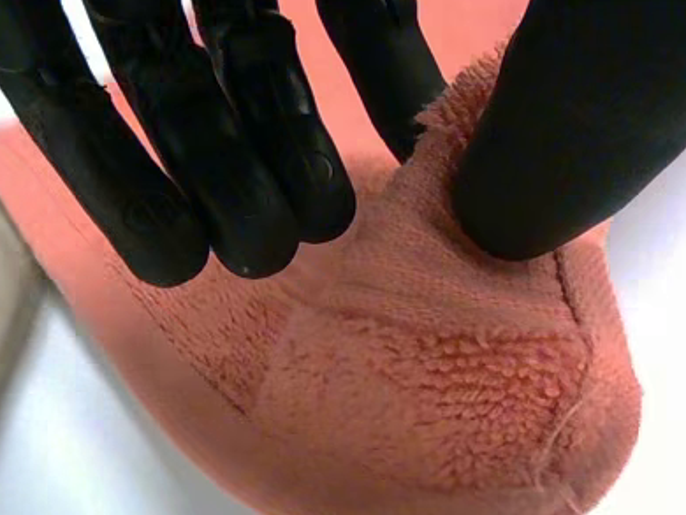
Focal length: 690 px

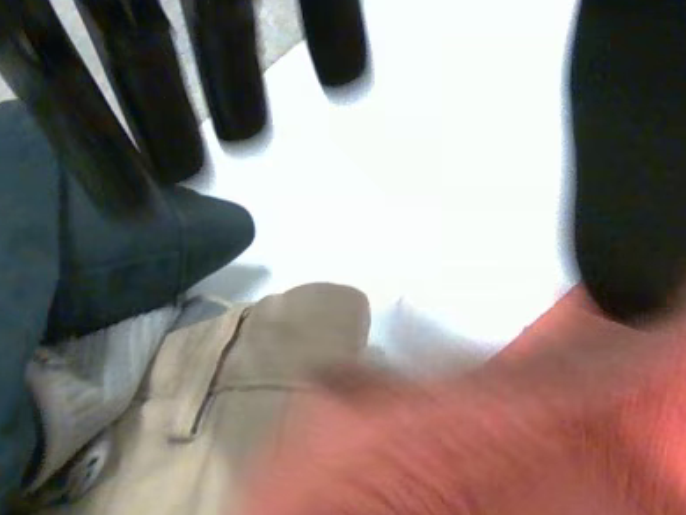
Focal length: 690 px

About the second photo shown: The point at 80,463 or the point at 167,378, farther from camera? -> The point at 167,378
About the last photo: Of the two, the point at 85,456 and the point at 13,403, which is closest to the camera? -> The point at 13,403
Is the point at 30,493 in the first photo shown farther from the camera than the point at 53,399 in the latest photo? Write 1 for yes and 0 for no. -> 1
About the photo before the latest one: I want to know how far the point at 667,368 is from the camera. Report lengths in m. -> 0.22 m
